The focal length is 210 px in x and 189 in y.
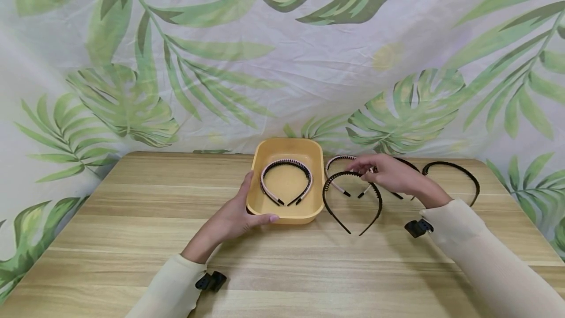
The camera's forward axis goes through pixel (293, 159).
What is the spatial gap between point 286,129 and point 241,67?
0.184m

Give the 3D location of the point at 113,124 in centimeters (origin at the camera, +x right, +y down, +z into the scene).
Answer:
(-41.2, -9.0, 49.1)

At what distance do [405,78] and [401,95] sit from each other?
0.144ft

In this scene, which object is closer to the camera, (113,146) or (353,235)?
(353,235)

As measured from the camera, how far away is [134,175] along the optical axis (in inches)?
21.75

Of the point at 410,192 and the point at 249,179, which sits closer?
the point at 410,192

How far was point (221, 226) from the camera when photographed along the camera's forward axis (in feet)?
1.152

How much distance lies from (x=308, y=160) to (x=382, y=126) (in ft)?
0.666

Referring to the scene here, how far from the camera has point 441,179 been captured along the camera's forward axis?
54.4cm

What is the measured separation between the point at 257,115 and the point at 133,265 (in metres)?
0.405

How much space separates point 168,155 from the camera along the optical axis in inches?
23.53

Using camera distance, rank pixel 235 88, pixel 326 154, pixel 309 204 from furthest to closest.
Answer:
pixel 326 154 → pixel 309 204 → pixel 235 88

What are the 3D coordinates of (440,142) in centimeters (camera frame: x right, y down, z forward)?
(38.2, -4.9, 55.2)

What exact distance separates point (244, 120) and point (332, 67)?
231 millimetres

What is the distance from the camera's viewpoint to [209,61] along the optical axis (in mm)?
389

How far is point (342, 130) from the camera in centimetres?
54.7

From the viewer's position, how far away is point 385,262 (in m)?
0.410

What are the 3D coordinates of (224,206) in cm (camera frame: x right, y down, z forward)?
(-12.4, 9.5, 39.1)

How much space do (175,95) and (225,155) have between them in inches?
8.72

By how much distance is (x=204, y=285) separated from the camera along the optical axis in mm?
325

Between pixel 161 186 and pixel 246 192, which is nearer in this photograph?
pixel 246 192

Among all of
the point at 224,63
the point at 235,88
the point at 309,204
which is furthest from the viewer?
the point at 309,204

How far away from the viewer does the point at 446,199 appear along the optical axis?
328mm
